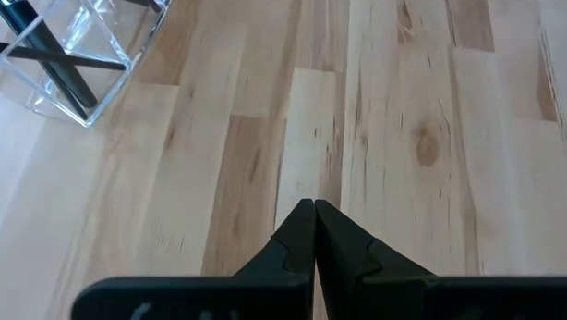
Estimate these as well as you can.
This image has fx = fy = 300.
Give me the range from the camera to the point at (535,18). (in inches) 10.9 inches
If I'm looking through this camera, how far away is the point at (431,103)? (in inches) 9.5 inches
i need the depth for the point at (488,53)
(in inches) 10.2 inches
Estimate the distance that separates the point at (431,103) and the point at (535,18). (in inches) 5.9 inches
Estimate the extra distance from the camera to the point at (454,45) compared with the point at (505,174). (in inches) 1.6 inches
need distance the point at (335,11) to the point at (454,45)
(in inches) 4.3 inches
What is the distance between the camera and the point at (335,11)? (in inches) 10.7 inches
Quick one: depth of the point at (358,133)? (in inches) 9.0 inches
